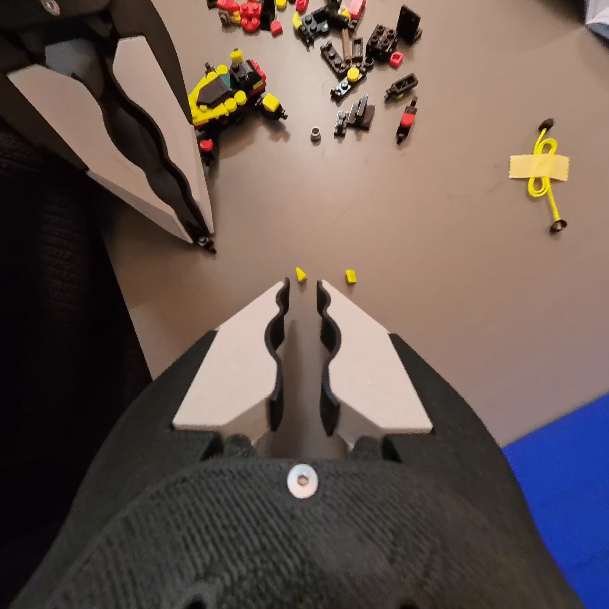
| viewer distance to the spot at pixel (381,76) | 18 cm |
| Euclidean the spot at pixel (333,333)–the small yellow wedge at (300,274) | 8 cm |
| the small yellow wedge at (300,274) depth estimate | 17 cm |
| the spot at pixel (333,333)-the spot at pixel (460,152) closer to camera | The spot at pixel (333,333) |
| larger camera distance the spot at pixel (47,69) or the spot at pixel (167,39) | The spot at pixel (167,39) |
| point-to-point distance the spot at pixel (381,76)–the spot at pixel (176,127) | 15 cm |
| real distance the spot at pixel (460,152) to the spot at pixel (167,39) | 19 cm |
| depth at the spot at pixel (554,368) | 16 cm |
